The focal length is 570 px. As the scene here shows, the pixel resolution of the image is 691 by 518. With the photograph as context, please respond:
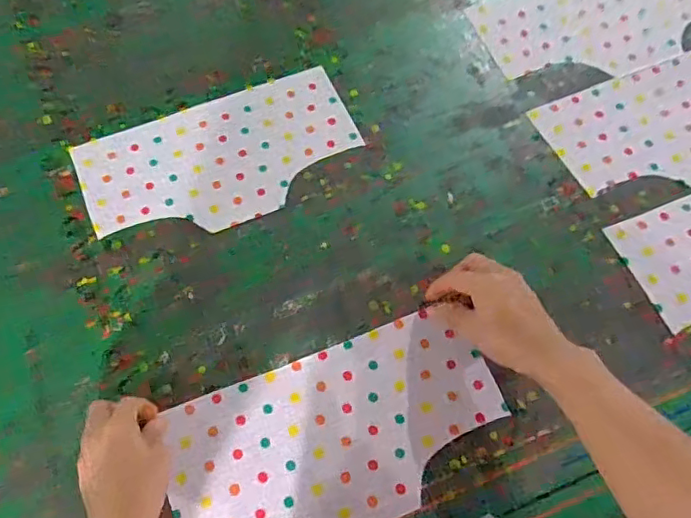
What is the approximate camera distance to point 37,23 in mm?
726

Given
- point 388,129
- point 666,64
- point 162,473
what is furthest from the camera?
point 666,64

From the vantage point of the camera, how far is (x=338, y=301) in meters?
0.594

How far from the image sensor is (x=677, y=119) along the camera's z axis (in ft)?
2.392

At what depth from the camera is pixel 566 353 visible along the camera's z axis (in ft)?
1.628

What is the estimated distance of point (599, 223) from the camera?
0.665 m

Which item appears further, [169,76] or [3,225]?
[169,76]

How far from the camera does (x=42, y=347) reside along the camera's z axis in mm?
534

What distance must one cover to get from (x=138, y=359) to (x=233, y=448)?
13.2 centimetres

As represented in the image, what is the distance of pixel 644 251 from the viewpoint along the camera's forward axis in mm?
649

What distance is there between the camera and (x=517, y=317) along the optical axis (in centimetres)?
52.2

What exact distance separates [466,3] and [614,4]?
0.602 feet

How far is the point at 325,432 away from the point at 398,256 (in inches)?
8.03

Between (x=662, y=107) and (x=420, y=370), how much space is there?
43.8 centimetres

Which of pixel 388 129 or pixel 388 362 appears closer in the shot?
pixel 388 362

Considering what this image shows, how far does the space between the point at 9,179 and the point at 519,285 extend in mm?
561

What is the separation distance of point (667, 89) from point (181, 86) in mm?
580

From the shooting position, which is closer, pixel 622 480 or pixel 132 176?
pixel 622 480

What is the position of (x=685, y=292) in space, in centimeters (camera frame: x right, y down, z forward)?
(34.0, 3.7, 63.5)

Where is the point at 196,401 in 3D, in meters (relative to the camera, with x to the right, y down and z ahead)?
(-0.145, 0.139, 0.529)

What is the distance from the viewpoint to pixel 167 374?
1.785ft

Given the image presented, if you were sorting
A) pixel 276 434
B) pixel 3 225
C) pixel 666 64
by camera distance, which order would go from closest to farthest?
pixel 276 434 → pixel 3 225 → pixel 666 64

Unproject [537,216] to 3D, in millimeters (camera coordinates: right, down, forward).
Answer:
(206, -45, 668)
